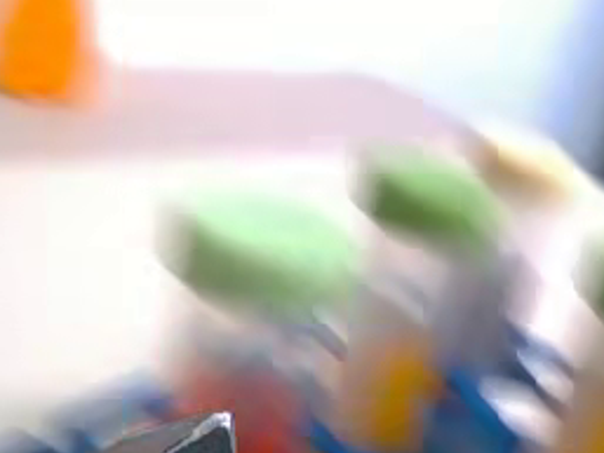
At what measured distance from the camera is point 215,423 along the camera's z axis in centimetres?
10.1

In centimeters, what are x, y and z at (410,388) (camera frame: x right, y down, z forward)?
(2.9, 4.4, 25.1)

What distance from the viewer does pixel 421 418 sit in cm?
26.2

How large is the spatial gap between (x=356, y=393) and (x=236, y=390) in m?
0.074

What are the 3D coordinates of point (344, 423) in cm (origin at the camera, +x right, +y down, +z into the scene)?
(1.2, 5.5, 25.8)

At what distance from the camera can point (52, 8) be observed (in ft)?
2.060

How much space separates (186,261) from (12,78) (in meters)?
0.498

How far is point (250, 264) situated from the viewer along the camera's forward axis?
0.576ft

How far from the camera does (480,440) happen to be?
28.0 cm

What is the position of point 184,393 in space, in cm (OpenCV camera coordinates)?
(-2.4, 3.4, 19.1)

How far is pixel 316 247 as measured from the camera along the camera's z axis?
186 millimetres

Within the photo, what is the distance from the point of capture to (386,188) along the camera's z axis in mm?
237

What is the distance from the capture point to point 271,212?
7.62 inches

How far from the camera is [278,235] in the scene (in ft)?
0.608

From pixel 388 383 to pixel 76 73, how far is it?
0.460 meters
